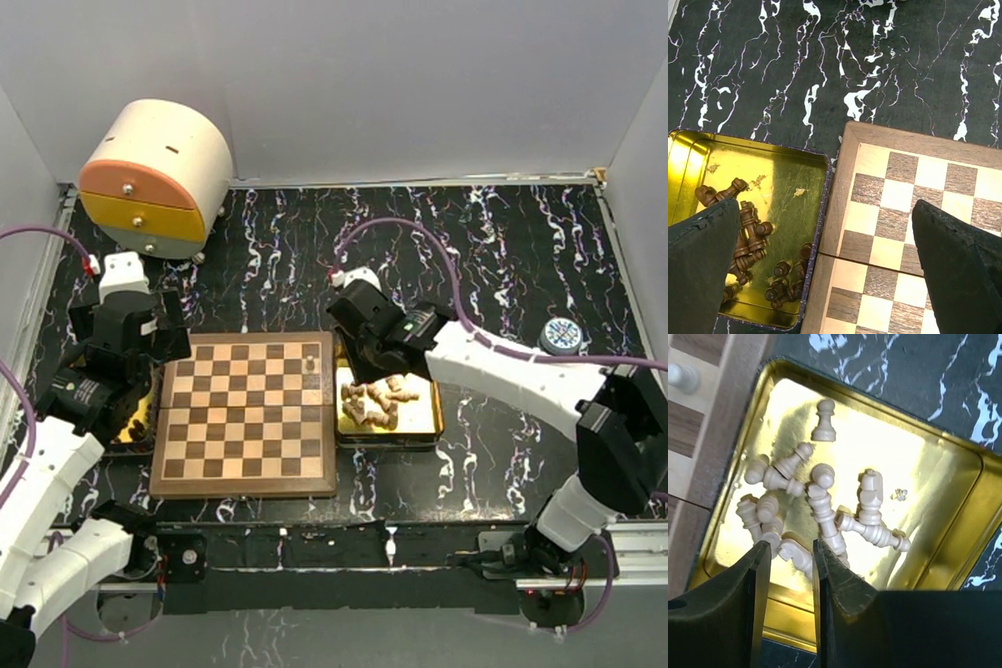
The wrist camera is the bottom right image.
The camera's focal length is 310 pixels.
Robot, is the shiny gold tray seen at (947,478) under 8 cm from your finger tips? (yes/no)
No
